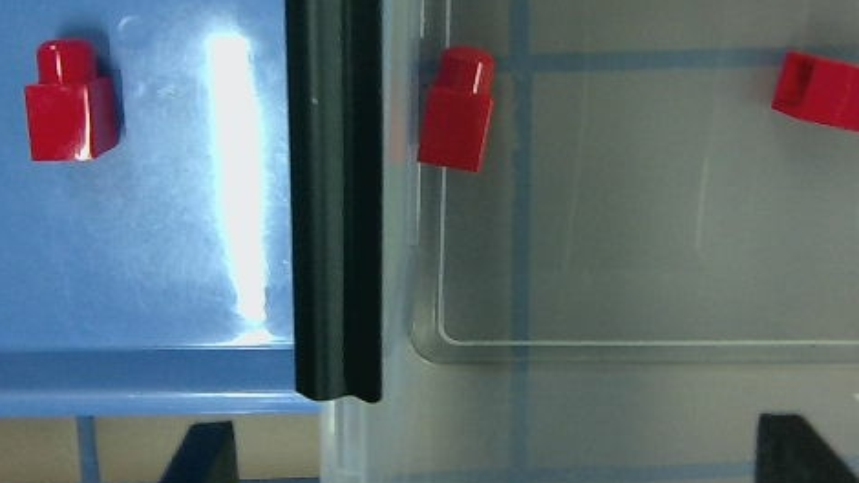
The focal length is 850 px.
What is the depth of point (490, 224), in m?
0.45
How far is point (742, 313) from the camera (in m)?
0.46
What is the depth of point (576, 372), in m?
0.46
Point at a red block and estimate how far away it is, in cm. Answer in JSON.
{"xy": [68, 101], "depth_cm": 39.9}
